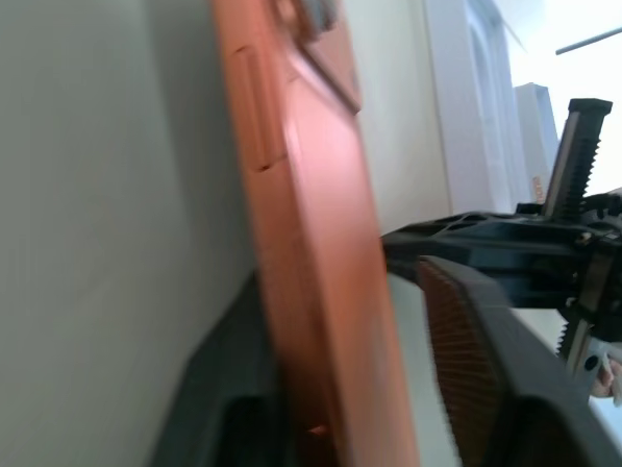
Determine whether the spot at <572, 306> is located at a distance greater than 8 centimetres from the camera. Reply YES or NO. YES
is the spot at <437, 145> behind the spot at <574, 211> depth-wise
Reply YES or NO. YES
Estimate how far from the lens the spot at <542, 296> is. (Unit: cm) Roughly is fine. 15
